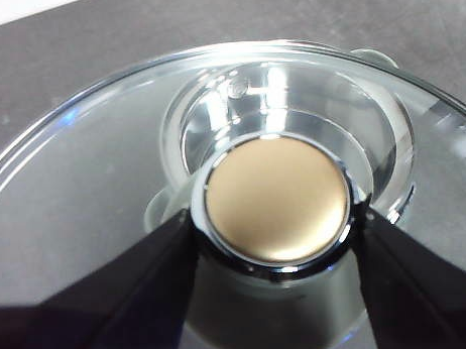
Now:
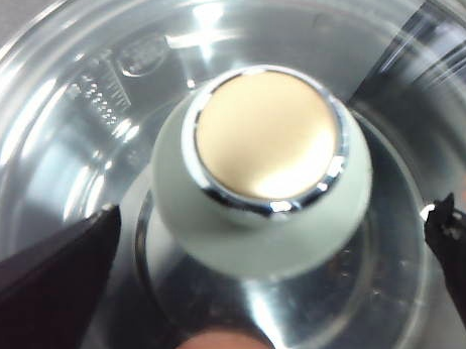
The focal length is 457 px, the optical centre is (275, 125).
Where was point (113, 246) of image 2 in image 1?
on the gripper
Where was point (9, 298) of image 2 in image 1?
on the gripper
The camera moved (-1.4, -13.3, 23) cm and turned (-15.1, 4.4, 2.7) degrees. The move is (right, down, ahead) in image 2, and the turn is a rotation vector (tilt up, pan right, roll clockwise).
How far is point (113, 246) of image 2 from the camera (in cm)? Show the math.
In image 1: it moves with the camera, so can't triangulate
Estimated depth ~ 12.5 cm
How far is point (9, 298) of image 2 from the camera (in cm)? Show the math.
In image 1: it moves with the camera, so can't triangulate
Estimated depth ~ 8.4 cm
